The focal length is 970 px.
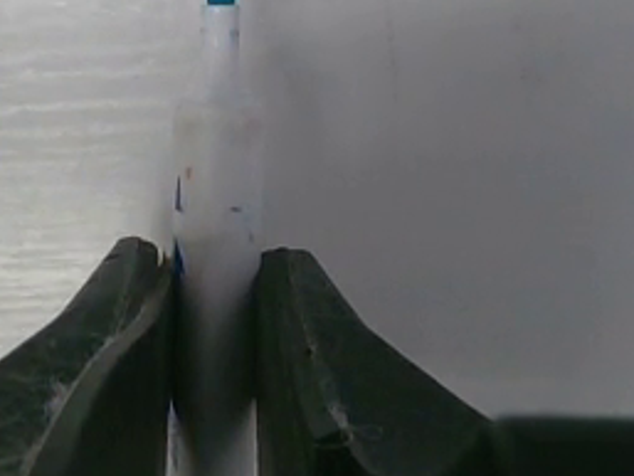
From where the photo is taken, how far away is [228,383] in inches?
5.40

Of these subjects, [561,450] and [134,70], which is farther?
[134,70]

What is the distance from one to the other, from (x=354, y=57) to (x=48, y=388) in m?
0.085

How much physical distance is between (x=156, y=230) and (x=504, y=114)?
0.060m

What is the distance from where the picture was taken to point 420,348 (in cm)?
17.1

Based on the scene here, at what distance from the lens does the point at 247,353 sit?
139 mm

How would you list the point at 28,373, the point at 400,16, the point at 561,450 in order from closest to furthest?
the point at 561,450 < the point at 28,373 < the point at 400,16

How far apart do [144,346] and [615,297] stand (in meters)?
0.097

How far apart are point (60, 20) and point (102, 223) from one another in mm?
34

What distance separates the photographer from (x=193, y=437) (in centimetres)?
13.7

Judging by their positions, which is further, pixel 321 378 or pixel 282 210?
pixel 282 210

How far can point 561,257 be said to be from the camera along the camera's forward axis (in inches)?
6.54

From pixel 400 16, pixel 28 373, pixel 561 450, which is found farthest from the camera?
pixel 400 16

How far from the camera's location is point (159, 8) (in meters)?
0.150

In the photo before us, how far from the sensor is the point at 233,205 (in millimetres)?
135

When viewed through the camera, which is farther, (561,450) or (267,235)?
(267,235)

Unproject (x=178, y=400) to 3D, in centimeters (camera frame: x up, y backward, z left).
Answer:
(-2.3, -13.7, 1.9)

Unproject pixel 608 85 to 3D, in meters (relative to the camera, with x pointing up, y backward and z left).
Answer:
(0.025, -0.156, -0.046)

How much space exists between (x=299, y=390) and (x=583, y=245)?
3.58 inches

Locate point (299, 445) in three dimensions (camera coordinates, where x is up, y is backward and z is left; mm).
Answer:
(-15, -74, 1)

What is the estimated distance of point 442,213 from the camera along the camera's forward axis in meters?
0.163

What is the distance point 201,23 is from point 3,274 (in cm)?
5.6

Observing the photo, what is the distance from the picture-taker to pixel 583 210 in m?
0.163
